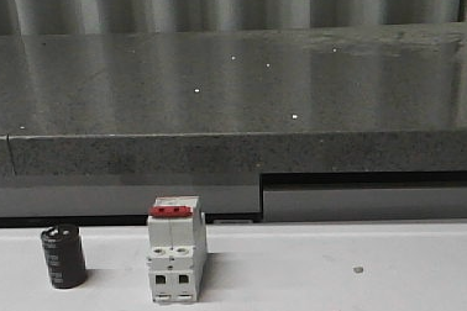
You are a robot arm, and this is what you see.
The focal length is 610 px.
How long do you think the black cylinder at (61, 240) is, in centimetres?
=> 5.3
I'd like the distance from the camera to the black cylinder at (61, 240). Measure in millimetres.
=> 488
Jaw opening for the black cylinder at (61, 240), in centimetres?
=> 2.7
